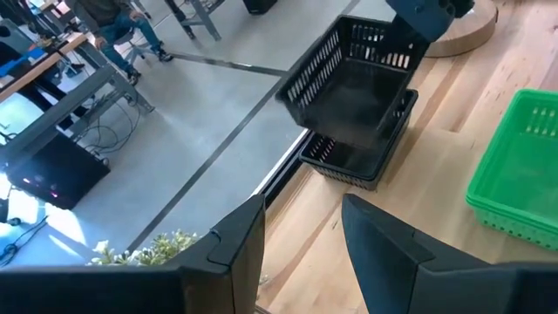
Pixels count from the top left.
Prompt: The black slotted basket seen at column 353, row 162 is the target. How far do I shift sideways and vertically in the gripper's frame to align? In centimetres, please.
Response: right 9.6 centimetres, down 9.2 centimetres

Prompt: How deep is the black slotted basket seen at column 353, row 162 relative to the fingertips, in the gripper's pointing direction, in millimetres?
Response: about 298 millimetres

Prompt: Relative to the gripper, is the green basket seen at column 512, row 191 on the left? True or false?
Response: false

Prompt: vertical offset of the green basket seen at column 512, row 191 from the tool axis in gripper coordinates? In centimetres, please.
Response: down 8.5 centimetres

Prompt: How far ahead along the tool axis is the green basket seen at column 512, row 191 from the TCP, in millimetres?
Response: about 187 millimetres

